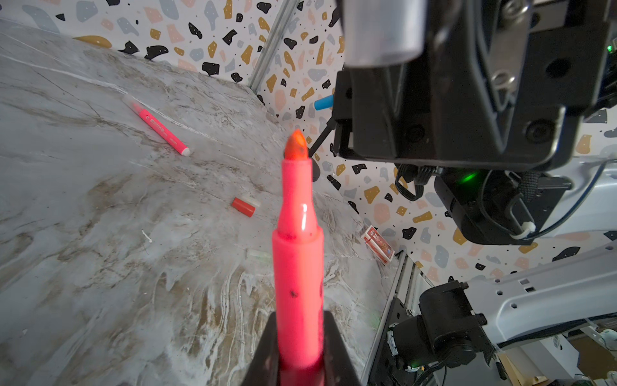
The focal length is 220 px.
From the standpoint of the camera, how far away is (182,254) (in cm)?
26.9

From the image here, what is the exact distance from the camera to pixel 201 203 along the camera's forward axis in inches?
13.04

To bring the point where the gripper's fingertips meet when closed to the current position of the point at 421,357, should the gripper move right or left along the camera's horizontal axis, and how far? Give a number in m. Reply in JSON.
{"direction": "right", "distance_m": 0.036}

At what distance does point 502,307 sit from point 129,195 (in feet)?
1.616

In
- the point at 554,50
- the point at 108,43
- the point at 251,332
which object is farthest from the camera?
the point at 108,43

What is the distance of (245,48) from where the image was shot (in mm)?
668

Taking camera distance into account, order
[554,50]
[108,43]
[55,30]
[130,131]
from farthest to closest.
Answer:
[108,43] → [55,30] → [130,131] → [554,50]

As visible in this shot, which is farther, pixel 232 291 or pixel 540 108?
pixel 232 291

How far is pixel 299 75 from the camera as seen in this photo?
70.4 cm

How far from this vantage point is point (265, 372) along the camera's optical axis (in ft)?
0.189

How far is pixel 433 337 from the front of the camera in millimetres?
303

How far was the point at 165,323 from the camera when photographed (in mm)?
216

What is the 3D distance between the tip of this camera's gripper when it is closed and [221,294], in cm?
20.8

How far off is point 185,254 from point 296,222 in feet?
0.875

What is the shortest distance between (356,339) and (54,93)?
554 millimetres

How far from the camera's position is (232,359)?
232mm

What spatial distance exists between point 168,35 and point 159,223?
0.480m

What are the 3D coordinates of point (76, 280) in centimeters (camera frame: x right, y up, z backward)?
(-20.9, -6.9, -19.8)

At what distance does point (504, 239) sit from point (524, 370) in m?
0.648

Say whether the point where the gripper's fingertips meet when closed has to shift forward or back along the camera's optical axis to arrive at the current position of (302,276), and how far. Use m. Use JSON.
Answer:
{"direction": "back", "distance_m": 0.038}

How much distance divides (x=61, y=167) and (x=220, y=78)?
54.9 cm

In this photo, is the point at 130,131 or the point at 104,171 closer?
the point at 104,171

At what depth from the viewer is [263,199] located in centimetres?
42.4

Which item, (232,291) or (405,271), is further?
(405,271)

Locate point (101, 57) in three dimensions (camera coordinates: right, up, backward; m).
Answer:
(-0.375, 0.247, -0.399)

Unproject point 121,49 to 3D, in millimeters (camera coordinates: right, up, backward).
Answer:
(-402, 310, -473)

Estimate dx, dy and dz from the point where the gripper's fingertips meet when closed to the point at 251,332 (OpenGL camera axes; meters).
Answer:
(-0.065, -0.098, -0.166)
